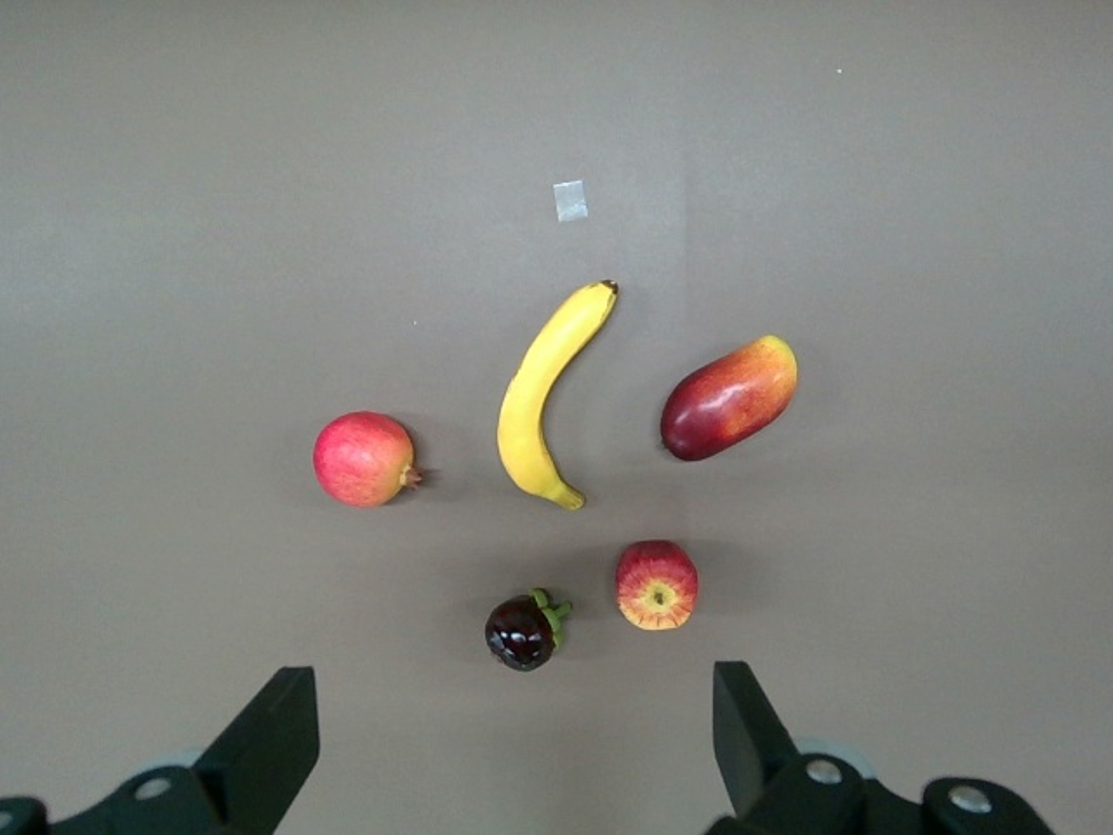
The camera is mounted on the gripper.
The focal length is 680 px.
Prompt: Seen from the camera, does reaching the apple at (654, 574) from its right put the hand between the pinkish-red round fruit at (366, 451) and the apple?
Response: No.

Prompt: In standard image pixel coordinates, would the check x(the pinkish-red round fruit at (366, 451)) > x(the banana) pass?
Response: No.

